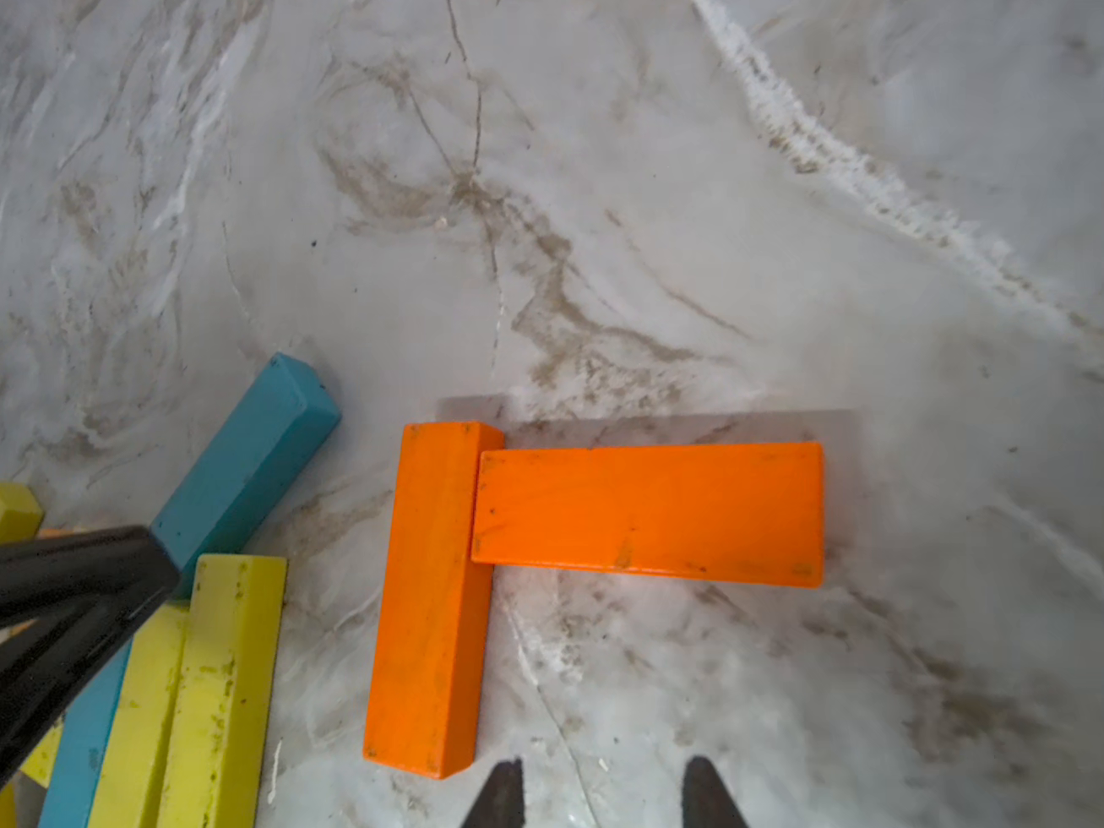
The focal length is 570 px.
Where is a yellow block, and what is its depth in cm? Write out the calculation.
Position in the image: (229, 656)
Edge pixels: (177, 703), (267, 716)
Size in pixels = √((267 - 177)² + (716 - 703)²) = 91 px
Physical size ≈ 3.1 cm
Depth = focal length × physical size / size in pixels = 570 × 3.1 / 91 = 19.4 cm
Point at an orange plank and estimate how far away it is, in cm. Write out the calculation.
Position in the image: (437, 585)
Edge pixels: (384, 593), (488, 603)
Size in pixels = √((488 - 384)² + (603 - 593)²) = 104 px
Physical size ≈ 3.1 cm
Depth = focal length × physical size / size in pixels = 570 × 3.1 / 104 = 17.0 cm
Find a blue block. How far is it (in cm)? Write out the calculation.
Position in the image: (285, 416)
Edge pixels: (204, 451), (274, 505)
Size in pixels = √((274 - 204)² + (505 - 451)²) = 88 px
Physical size ≈ 3.2 cm
Depth = focal length × physical size / size in pixels = 570 × 3.2 / 88 = 20.7 cm
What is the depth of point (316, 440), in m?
0.203
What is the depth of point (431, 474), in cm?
16.4
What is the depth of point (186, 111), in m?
0.286
